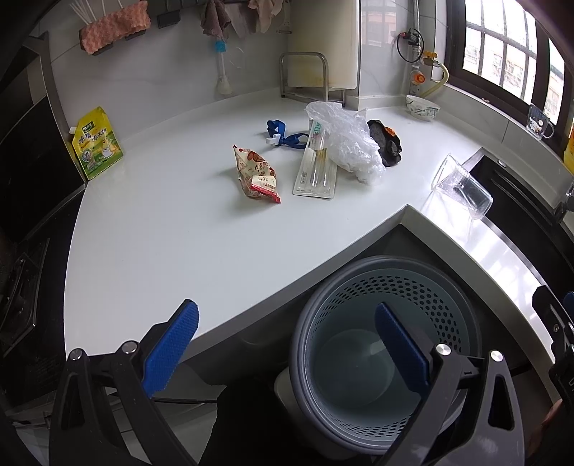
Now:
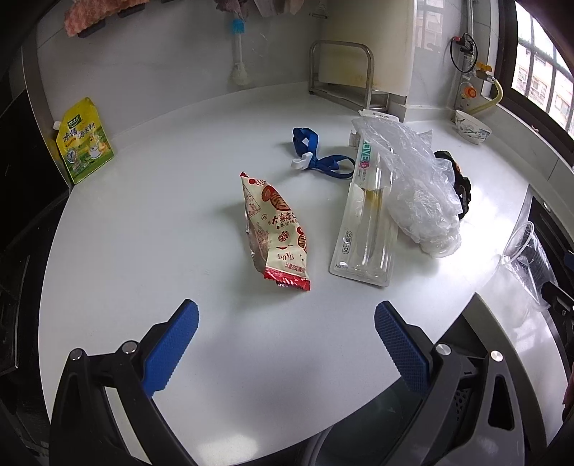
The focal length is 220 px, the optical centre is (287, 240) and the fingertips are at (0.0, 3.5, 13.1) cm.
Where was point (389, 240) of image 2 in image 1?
[330, 173]
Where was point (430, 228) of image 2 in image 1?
[353, 158]
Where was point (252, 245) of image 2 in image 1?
[243, 185]
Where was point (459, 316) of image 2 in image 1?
[396, 223]
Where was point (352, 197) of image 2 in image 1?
[306, 154]
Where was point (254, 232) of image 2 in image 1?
[243, 178]
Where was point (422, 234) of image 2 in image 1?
[350, 164]
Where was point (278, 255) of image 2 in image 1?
[258, 178]
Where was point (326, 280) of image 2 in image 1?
[291, 198]
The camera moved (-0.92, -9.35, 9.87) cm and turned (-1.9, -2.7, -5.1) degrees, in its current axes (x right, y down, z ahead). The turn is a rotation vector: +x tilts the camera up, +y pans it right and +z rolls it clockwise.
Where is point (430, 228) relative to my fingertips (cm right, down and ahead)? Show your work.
In image 1: (353, 158)
Lens distortion: too large to triangulate
Depth ~ 14.8 cm
Right of the camera ~ 11.4 cm
Down from the camera ~ -1.0 cm
From the fingertips = (right, down, depth) - fingertips = (11.4, -1.0, 14.8) - (0.0, 3.5, 13.1) = (11.4, -4.5, 1.7) cm
Between the fingers? no
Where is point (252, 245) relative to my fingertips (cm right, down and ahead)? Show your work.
In image 1: (243, 185)
Lens distortion: small
With the camera's turn undone = (243, 185) rotated by (1.9, 2.7, 5.1) degrees = (259, 174)
Parallax in y = 174 - 245 = -71 px
Pixels from centre = 174 - 240 = -66 px
Depth = (focal length * move down - pixels from centre * move ahead) / parallax = (220 * (-9.35) - (-66) * 9.87) / (-71) = (-2057 - (-651.42)) / (-71) = -1405.58 / (-71) = 19.8 cm
Right of the camera = (x - centre x) * depth / focal length = (252 - 287) * 19.8 / 220 = -3.1 cm
Down from the camera = (y - centre y) * depth / focal length = (245 - 240) * 19.8 / 220 = 0.5 cm
From the fingertips = (right, down, depth) - fingertips = (-3.1, 0.5, 19.8) - (0.0, 3.5, 13.1) = (-3.1, -3.0, 6.7) cm
Between the fingers? no
